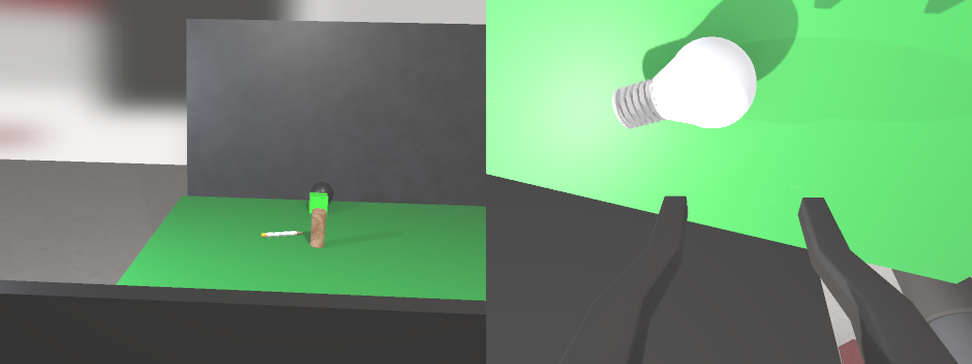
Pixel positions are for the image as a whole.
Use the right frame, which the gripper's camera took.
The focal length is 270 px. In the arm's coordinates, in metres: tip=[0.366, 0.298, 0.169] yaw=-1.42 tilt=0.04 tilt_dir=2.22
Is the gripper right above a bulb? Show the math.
Bulb: pixel (693, 88)
Where the gripper would land: (739, 95)
Gap right in the picture ≈ -0.025 m
Gap up in the picture ≈ 0.028 m
Picture right, in the arm's axes = (cos(yaw), sin(yaw)) = (cos(-1.42), sin(-1.42)) = (0.150, -0.989)
Picture up, in the arm's axes = (-sin(yaw), cos(yaw)) = (0.989, 0.150)
Move = gap right * picture right + gap up * picture up = -0.025 * (0.150, -0.989) + 0.028 * (0.989, 0.150) = (0.024, 0.029) m
New position = tip + move = (0.366, 0.298) + (0.024, 0.029) = (0.390, 0.327) m
Length of the move = sqrt(0.024^2 + 0.029^2) = 0.038 m
Lined up (within 0.02 m)? 0.038 >= 0.02, so no
